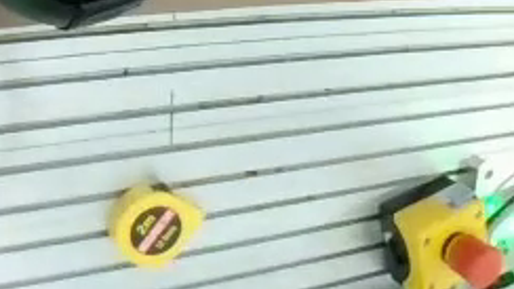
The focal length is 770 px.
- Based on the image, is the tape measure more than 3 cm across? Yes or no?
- Yes.
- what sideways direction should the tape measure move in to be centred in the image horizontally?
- Right.
